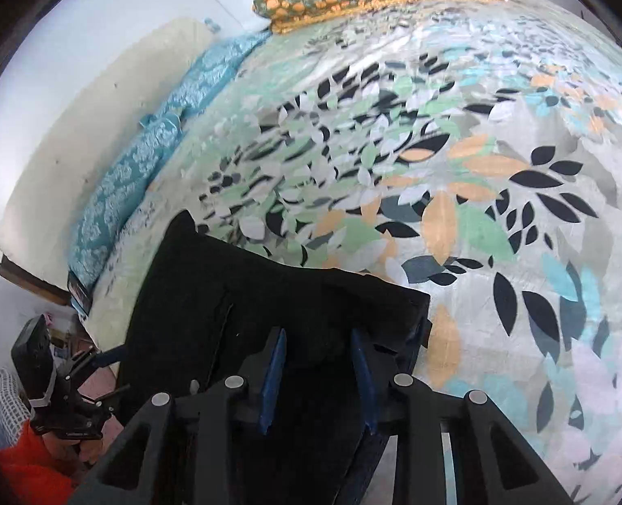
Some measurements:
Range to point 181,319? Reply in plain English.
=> Around 16.9 cm.
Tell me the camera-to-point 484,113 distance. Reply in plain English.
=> Approximately 17.4 cm.
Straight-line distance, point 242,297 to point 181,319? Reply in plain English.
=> My estimate is 6.7 cm.
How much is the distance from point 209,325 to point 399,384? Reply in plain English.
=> That's roughly 12.7 cm.
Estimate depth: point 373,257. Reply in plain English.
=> Roughly 17.0 cm from the viewpoint.
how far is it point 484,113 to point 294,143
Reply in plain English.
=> approx 23.4 cm
